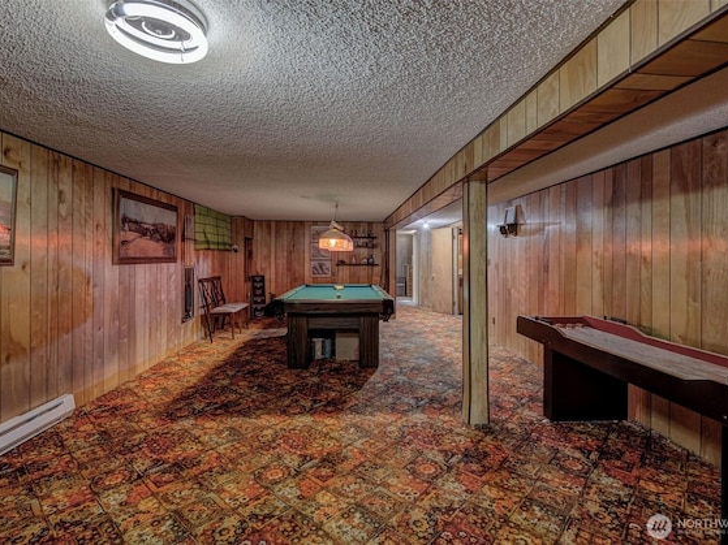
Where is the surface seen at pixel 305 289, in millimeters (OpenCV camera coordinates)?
(-1081, 309, 6084)

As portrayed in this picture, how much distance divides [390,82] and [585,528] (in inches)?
96.1

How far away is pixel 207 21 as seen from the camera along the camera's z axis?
1262 mm

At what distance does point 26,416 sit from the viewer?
240cm

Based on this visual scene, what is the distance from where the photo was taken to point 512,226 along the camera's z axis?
4842 millimetres

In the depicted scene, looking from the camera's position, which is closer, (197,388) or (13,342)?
(13,342)

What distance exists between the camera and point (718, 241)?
2.34m

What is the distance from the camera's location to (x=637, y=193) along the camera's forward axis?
9.52 ft

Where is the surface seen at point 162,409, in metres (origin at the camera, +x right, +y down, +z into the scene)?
(-1.81, 1.22, 2.94)

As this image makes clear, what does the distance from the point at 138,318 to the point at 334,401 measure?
259cm

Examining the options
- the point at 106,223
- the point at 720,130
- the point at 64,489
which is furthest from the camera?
the point at 106,223

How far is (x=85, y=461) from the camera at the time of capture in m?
2.14

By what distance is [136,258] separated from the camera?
3.78 meters

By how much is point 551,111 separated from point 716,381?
57.4 inches

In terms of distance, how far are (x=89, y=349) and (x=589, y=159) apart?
15.9ft

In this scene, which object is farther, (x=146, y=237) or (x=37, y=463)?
(x=146, y=237)

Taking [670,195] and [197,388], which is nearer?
[670,195]

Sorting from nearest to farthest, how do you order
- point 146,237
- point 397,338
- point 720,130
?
point 720,130, point 146,237, point 397,338

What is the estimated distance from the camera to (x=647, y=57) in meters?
1.17

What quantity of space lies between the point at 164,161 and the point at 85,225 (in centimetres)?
97

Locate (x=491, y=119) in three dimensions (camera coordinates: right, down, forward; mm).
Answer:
(809, -982, 2199)

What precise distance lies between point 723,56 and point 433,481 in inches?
90.0

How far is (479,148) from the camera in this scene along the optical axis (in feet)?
8.00
